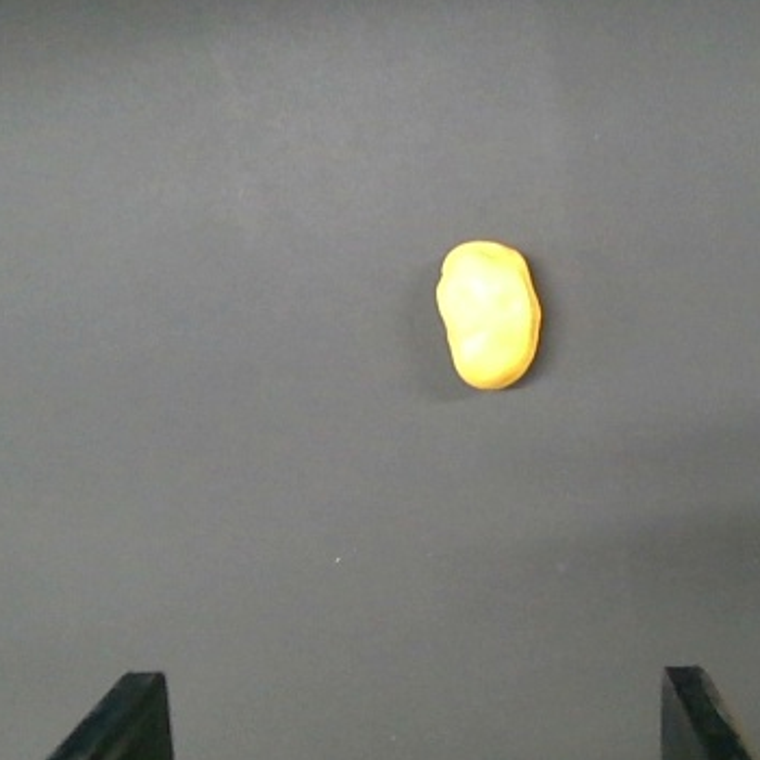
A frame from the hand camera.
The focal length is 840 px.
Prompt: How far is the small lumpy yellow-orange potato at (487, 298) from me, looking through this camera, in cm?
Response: Approximately 51.5 centimetres

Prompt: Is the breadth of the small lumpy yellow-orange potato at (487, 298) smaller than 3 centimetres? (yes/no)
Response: No

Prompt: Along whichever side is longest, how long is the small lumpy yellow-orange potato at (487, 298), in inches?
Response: Approximately 3.6 inches

